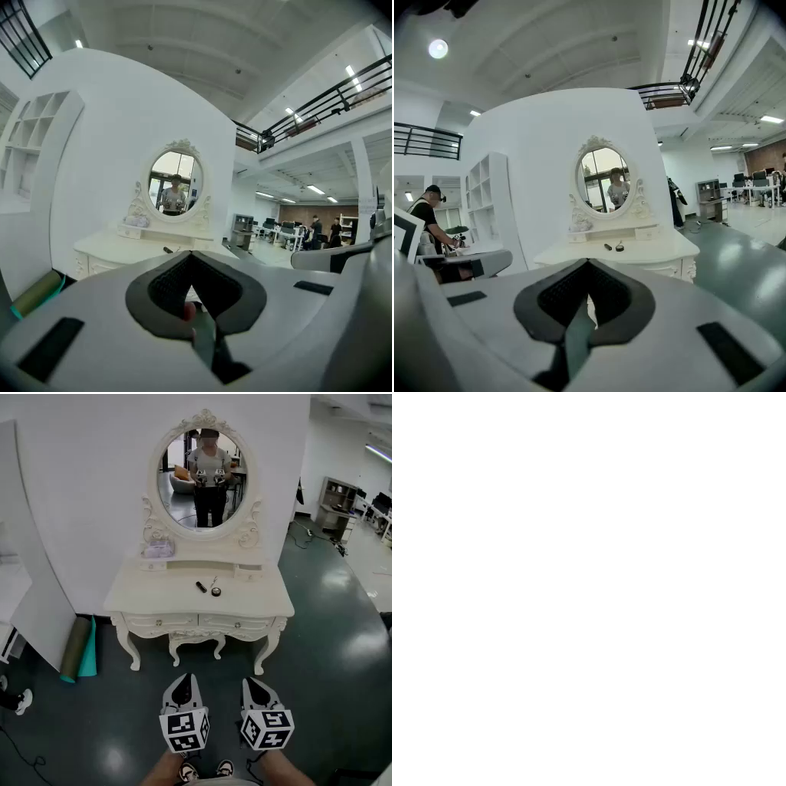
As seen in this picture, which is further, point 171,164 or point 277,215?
point 277,215

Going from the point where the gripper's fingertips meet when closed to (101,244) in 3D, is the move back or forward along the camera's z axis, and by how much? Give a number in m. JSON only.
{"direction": "forward", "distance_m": 0.381}

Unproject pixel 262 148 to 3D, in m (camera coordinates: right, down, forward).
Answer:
(2.111, -1.494, 3.219)

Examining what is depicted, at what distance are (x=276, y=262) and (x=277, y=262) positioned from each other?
0.05 meters

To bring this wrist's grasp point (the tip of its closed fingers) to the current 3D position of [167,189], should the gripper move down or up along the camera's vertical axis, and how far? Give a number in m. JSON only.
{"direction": "up", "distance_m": 0.107}

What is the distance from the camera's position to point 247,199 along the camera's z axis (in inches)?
176.81

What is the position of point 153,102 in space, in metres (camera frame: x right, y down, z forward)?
(-0.397, -0.890, 0.884)

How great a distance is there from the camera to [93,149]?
0.74 meters

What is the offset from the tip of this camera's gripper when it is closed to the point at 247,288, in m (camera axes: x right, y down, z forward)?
(0.026, -0.002, -0.060)

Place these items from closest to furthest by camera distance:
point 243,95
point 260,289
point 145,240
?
1. point 260,289
2. point 145,240
3. point 243,95

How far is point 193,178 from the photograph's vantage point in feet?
3.28

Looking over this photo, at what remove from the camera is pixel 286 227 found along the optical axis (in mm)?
4619

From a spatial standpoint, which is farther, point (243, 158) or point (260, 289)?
point (243, 158)

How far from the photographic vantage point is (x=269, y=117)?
3575mm

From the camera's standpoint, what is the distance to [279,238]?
16.213 ft

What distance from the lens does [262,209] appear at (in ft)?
16.93

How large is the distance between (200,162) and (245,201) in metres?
4.02

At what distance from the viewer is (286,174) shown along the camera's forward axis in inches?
132.67

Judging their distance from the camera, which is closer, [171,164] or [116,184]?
[116,184]

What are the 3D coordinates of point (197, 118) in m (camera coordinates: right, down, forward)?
(0.017, -0.754, 0.998)

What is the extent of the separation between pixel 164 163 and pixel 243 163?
2526mm

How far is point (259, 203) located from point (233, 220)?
1.92 metres

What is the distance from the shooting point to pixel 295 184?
3.53 meters

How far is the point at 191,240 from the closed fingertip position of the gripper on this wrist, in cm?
78.8

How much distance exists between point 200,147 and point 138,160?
1.780ft

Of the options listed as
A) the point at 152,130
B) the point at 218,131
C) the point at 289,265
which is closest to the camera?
the point at 152,130

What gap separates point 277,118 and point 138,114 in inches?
193.39
